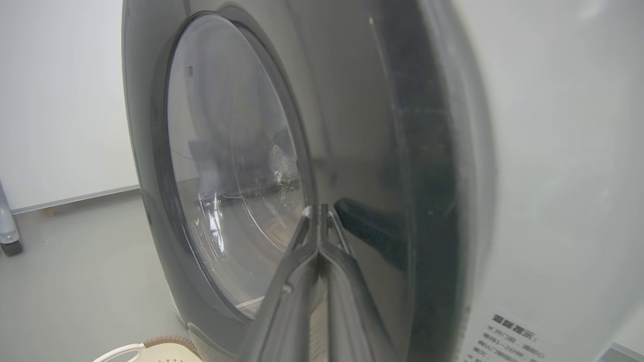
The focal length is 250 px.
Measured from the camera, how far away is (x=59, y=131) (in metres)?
0.878

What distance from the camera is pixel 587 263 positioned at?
106 millimetres

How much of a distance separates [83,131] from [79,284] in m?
0.597

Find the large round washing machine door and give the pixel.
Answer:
(146, 151)

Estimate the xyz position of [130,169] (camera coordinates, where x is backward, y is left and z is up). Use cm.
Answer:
(-110.3, 85.6, 4.0)

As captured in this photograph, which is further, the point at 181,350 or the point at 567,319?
the point at 181,350

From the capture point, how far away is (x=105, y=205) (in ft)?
3.514

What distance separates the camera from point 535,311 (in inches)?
4.69

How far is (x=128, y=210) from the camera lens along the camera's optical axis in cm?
104.7

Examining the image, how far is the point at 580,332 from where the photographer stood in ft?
0.358

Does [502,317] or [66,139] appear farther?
[66,139]

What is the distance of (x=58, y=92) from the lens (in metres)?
0.835

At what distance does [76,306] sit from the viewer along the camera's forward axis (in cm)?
60.6

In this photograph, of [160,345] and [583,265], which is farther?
[160,345]

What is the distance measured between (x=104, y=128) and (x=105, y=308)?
2.377ft

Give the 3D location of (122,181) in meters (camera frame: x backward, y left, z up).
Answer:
(-1.097, 0.889, -0.012)

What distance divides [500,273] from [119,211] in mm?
1309

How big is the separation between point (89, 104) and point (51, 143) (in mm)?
193
